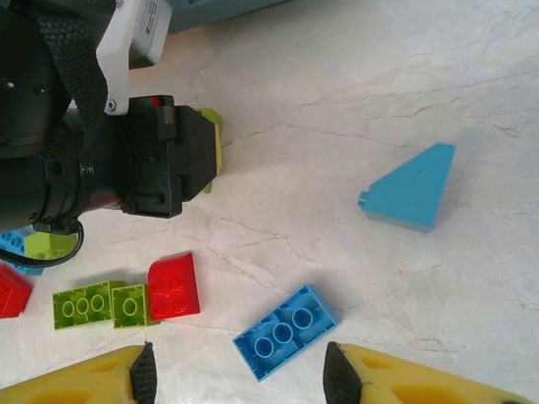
If the camera panned right, would the blue brick at <7, 241>'s distance from the centre of the view grow?
=> yes
If the blue brick at <7, 241> were put where the blue lego at <303, 318> is and the blue lego at <303, 318> where the blue brick at <7, 241> is, would the blue lego at <303, 318> be moving toward the camera?
=> no
Tearing strips off a print of this image starting at its top, which of the blue lego at <303, 318> or the blue brick at <7, 241> is torn away first?
=> the blue brick
Reading this photo left to right like a line of text, which comes first, the blue brick at <7, 241> or the blue lego at <303, 318>?
=> the blue brick
In the camera view, which side of the blue lego at <303, 318>, left or right, faces toward the gripper?
=> left
